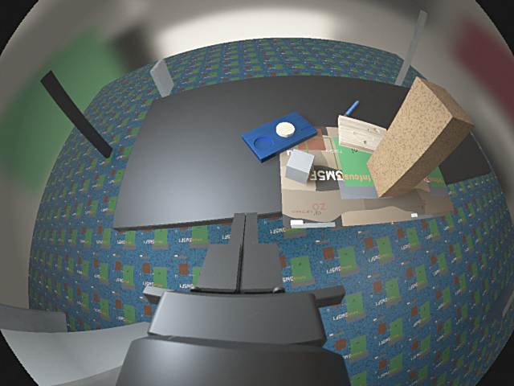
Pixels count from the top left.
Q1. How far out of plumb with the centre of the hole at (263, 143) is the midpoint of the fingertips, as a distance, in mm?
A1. 243mm

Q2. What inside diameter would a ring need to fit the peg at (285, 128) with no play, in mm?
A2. 44mm

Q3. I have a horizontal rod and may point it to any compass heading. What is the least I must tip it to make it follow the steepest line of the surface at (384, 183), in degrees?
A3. 90 deg

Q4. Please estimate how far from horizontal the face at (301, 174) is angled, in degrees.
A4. 89 deg

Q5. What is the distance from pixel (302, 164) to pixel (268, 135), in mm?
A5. 131mm

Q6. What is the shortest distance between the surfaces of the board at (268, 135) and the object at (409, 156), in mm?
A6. 147mm

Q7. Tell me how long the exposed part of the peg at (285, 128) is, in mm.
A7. 9mm

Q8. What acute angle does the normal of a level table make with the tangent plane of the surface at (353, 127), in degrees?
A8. 90 deg

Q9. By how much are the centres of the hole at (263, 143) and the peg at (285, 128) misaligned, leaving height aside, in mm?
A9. 69mm

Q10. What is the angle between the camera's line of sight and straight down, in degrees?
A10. 27 deg

